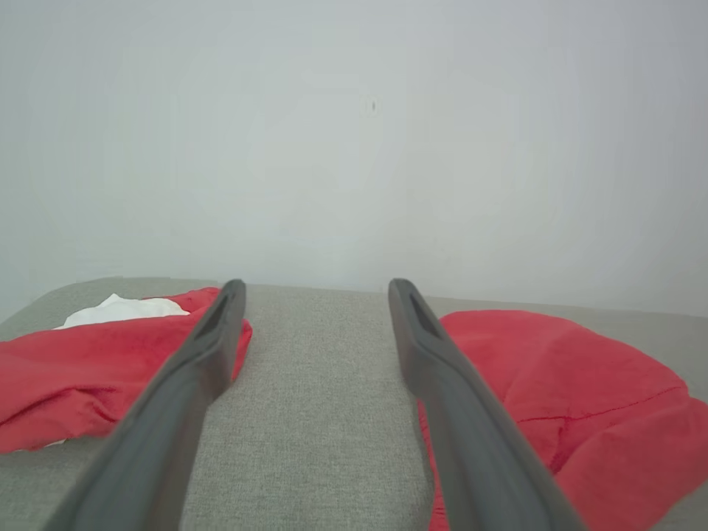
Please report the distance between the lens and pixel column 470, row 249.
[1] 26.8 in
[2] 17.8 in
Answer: 1
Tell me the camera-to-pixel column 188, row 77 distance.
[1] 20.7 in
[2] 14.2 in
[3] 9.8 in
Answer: 1
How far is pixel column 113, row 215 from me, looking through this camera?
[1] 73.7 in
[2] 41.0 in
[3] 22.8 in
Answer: 3
